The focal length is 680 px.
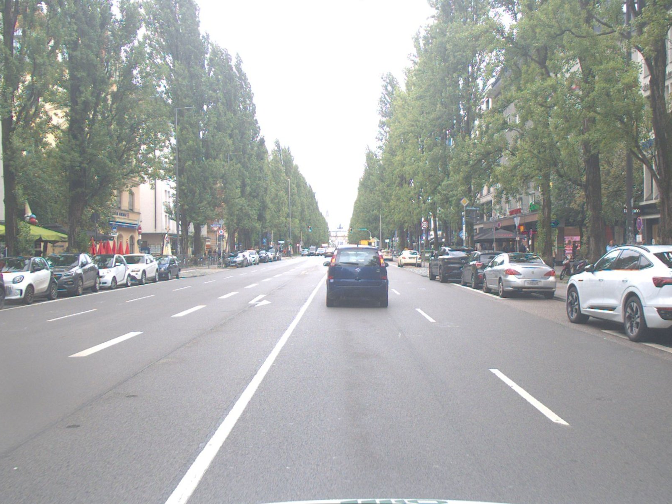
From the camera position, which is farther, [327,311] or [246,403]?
[327,311]

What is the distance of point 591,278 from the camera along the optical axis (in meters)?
13.6

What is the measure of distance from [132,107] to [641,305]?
1418 inches

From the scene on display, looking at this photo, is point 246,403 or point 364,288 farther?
point 364,288

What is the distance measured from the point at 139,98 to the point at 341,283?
31.7 meters

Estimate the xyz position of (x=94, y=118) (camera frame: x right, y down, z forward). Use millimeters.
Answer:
(-14275, -7555, 40645)

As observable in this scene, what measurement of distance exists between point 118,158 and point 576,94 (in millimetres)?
29043

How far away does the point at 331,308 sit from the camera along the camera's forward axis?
57.6 feet

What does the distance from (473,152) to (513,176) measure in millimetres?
2425

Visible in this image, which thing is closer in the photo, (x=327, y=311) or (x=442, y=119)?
(x=327, y=311)

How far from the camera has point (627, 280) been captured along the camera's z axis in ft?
39.2

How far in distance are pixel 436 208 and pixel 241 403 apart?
2254 inches

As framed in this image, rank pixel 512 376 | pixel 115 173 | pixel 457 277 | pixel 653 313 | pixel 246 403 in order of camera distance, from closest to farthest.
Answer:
1. pixel 246 403
2. pixel 512 376
3. pixel 653 313
4. pixel 457 277
5. pixel 115 173

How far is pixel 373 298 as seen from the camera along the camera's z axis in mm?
18139

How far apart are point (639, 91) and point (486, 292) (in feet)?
27.5

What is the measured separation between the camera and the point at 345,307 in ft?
58.7

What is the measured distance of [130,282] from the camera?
33061 millimetres

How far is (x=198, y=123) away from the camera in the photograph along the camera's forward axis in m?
66.0

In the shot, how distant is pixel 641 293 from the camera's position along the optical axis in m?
11.3

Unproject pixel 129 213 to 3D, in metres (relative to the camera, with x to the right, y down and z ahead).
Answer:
(-22.47, -3.92, 74.51)

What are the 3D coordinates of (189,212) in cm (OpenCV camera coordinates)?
(-1441, -371, 6725)

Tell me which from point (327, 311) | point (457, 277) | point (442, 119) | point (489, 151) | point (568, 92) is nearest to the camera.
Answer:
point (327, 311)

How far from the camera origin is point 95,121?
1600 inches
